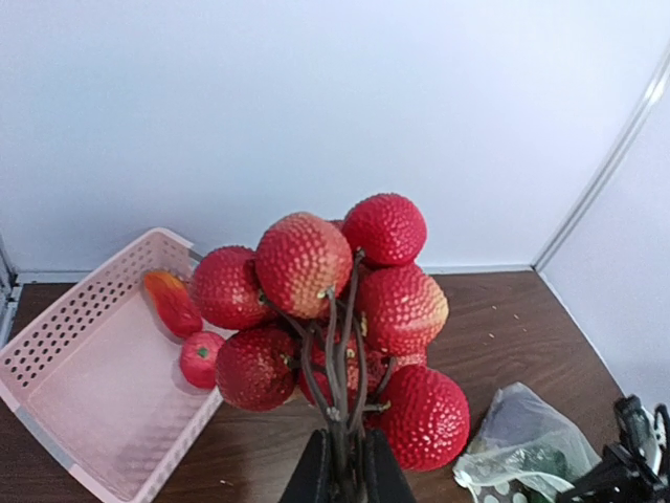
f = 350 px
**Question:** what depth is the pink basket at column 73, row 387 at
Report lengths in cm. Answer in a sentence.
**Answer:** The camera is separated from the pink basket at column 73, row 387 by 31.1 centimetres.

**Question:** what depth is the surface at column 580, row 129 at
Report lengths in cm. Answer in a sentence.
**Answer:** The camera is separated from the surface at column 580, row 129 by 59.0 centimetres.

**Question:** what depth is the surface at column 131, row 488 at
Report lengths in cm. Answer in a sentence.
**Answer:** The camera is separated from the surface at column 131, row 488 by 26.2 centimetres.

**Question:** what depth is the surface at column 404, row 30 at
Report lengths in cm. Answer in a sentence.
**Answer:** The camera is separated from the surface at column 404, row 30 by 37.0 centimetres.

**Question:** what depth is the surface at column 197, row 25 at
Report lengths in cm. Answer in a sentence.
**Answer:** The camera is separated from the surface at column 197, row 25 by 29.4 centimetres.

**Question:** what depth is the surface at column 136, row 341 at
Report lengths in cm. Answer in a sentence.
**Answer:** The camera is separated from the surface at column 136, row 341 by 38.6 centimetres.

